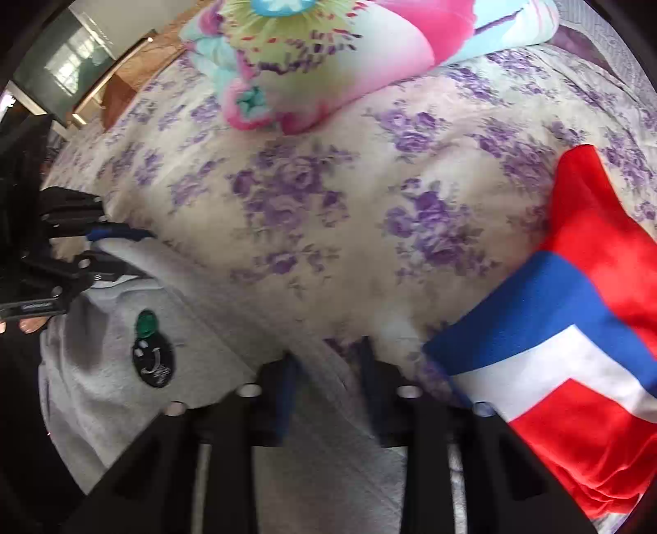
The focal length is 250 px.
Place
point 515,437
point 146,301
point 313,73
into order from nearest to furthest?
point 515,437 → point 313,73 → point 146,301

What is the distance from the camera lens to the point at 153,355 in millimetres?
127

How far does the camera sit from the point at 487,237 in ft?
0.383

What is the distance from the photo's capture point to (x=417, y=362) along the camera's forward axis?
0.115 meters

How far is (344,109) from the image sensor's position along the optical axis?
140 millimetres

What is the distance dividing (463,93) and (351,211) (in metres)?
0.149

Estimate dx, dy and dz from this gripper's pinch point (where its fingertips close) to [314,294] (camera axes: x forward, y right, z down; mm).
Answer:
(3, -9, -29)

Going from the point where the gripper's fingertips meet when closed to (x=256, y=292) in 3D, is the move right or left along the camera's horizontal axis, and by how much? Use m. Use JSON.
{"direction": "left", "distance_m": 0.042}

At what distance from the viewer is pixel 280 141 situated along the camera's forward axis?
0.480 ft

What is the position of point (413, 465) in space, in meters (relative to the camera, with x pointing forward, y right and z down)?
(0.050, 0.022, 0.048)

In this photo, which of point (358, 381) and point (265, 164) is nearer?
point (358, 381)

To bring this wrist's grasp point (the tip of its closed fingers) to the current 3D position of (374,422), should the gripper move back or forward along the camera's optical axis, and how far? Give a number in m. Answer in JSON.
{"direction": "back", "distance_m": 0.055}

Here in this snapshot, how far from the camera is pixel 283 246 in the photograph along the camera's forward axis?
5.50 inches

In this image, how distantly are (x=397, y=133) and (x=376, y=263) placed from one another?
0.089m

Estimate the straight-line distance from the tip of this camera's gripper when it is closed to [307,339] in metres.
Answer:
0.018

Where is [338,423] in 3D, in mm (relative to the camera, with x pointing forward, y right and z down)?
(110, 4, 70)

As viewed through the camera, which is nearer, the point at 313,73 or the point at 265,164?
the point at 313,73

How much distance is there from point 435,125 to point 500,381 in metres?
0.159

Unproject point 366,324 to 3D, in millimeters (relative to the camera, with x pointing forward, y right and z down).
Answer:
(124, 18, 22)

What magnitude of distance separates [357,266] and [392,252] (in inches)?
0.77

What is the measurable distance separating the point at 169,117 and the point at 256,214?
8.94 inches

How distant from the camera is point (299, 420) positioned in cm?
11.2

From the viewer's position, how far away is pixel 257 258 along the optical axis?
0.141 metres

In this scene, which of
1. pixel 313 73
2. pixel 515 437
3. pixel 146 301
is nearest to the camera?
pixel 515 437

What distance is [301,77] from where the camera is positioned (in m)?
0.101

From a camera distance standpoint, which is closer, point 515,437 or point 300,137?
point 515,437

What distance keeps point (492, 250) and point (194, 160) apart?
22.2 cm
